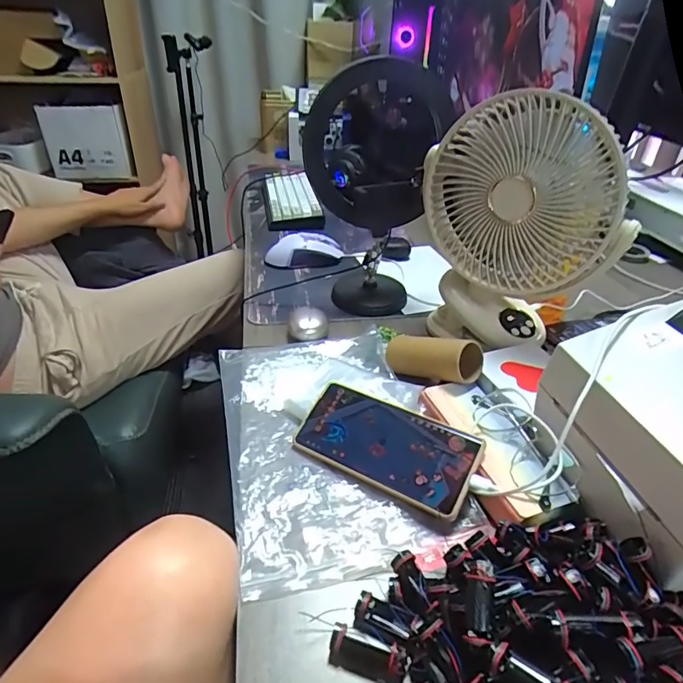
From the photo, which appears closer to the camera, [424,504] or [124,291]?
[424,504]

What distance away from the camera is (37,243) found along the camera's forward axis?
124.8 cm

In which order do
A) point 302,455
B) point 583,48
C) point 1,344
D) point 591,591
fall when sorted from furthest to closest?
point 1,344 → point 583,48 → point 302,455 → point 591,591

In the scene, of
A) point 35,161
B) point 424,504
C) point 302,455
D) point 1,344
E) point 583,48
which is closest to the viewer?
point 424,504

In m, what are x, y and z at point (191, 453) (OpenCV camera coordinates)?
(-0.449, 0.336, 1.438)

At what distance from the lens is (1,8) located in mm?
1349

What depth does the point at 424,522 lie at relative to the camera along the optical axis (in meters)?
0.39

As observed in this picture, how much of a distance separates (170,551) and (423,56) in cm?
142.7

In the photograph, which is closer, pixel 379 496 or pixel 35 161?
pixel 379 496

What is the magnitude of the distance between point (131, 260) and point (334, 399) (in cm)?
112.6

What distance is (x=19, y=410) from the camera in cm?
70.1

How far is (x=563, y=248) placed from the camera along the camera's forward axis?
0.53 meters

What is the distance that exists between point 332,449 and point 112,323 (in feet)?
2.60

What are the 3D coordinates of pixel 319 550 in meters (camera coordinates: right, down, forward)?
(-0.016, 0.159, 0.367)

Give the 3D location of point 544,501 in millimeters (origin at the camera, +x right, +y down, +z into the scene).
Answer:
(158, 125, 374)

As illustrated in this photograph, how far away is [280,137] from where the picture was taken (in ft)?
4.68

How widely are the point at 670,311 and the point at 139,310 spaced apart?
991 millimetres

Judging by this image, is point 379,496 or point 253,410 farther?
point 253,410

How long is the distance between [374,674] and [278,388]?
0.29m

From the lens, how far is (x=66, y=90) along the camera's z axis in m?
1.50

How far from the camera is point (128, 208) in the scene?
1.30 m

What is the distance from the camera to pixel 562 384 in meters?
0.39

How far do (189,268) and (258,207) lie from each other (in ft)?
0.85
